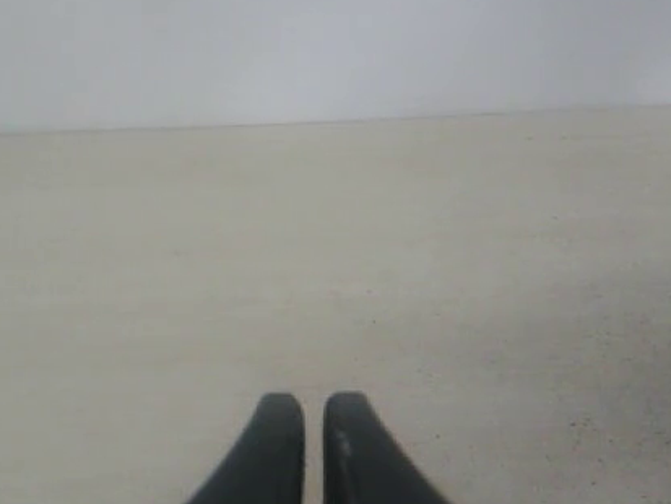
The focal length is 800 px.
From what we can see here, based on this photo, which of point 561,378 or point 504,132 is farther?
point 504,132

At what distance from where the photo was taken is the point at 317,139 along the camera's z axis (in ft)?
2.066

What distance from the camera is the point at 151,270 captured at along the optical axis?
0.475 metres

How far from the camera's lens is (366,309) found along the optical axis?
440mm

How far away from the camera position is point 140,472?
0.343 m

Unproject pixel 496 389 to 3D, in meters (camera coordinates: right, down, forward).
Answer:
(0.077, 0.066, 0.385)

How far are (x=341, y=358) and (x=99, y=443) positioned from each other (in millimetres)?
123

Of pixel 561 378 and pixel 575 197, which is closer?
pixel 561 378

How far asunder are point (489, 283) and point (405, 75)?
0.764 feet

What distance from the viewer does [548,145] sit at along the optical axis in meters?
0.612

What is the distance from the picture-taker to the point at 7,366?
0.405m

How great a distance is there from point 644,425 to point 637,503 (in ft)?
0.155

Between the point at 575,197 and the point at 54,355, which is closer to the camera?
the point at 54,355

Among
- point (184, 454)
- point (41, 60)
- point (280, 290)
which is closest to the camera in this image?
point (184, 454)

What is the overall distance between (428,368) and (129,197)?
0.861ft

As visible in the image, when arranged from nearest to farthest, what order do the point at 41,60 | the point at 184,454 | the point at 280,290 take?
the point at 184,454, the point at 280,290, the point at 41,60

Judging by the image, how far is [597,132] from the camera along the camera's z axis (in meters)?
0.630

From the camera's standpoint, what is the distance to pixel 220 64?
61.5cm

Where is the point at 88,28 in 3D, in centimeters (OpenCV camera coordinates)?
(-18.3, -16.5, 59.4)

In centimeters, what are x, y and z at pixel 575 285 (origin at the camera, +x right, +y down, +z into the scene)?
(13.6, 1.9, 45.7)

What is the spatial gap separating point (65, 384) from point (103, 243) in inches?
5.18

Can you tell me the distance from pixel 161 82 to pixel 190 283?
22.4cm

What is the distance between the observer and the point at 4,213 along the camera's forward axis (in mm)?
535
